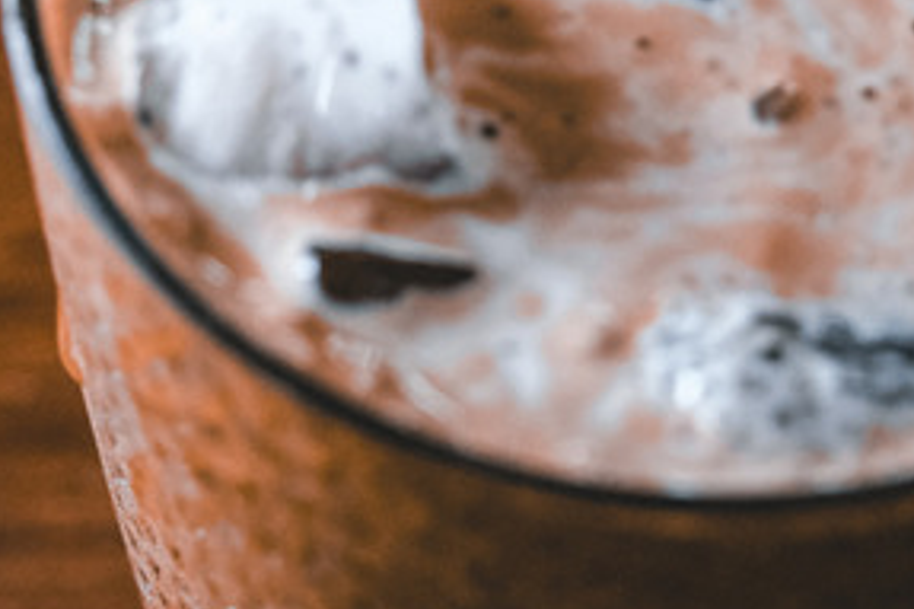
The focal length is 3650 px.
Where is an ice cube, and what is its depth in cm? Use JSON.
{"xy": [285, 68], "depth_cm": 21.3}
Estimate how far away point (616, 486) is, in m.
0.190
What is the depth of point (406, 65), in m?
0.214
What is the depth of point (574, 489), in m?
0.190
